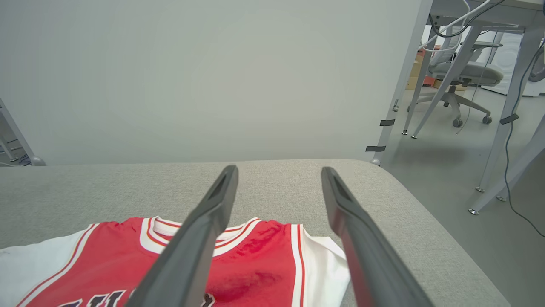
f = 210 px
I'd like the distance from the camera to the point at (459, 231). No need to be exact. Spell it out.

seven hundred seventy-one millimetres

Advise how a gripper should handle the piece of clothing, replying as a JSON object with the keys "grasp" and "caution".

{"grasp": "pinch a fold or edge of the fabric between the fingertips", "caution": "lift slowly so the cloth does not slip or bunch up"}

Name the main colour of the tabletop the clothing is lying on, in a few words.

Speckled grey

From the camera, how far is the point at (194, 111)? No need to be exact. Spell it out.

six hundred eight millimetres

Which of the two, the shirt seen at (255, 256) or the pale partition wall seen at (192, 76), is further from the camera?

the pale partition wall

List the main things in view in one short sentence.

A red and white shirt, a grey tabletop, a pale partition, two gripper fingers, an office chair and some desk legs with cables are in view.

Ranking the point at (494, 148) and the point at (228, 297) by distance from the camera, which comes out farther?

the point at (494, 148)

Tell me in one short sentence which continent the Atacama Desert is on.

The Atacama Desert is in South America.

